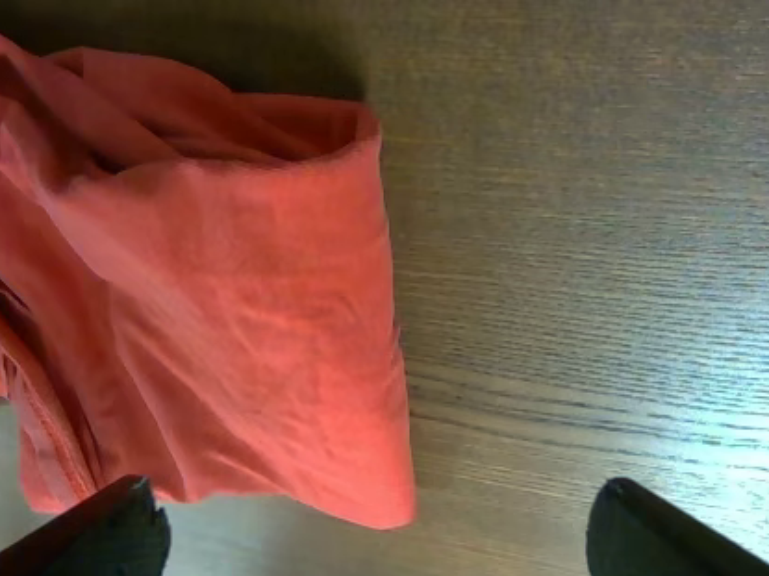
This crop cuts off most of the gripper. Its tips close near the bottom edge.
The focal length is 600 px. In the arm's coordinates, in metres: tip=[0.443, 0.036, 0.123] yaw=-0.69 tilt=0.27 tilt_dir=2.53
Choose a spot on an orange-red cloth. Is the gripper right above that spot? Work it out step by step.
Orange-red cloth: at (89, 225)
Going straight down, the gripper lands at: (478, 271)
Gap right in the picture ~ -0.112 m
Gap up in the picture ~ 0.022 m
Picture right, in the arm's axes = (cos(yaw), sin(yaw)) = (cos(-0.69), sin(-0.69)) = (0.771, -0.637)
Picture up, in the arm's axes = (-sin(yaw), cos(yaw)) = (0.637, 0.771)
Move = gap right * picture right + gap up * picture up = -0.112 * (0.771, -0.637) + 0.022 * (0.637, 0.771) = (-0.072, 0.088) m
Target = tip + move = (0.443, 0.036) + (-0.072, 0.088) = (0.371, 0.124) m
Distance to move = sqrt((-0.072)**2 + 0.088**2) = 0.114 m
Lined up (within 0.02 m)? 0.114 >= 0.02, so no
